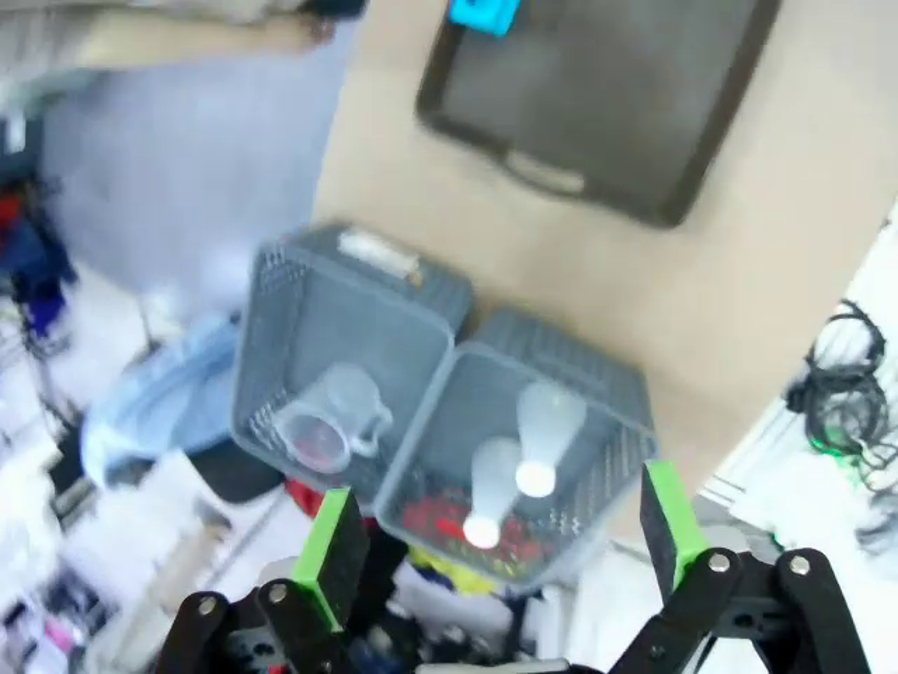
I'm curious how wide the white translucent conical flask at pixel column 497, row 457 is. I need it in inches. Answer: Approximately 2.1 in.
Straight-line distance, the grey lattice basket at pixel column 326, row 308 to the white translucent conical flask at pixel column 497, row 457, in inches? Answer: It's about 11.3 in.
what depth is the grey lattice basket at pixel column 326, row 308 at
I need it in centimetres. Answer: 64.0 cm, roughly.
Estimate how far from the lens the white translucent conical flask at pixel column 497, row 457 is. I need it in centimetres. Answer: Its depth is about 62.7 cm.
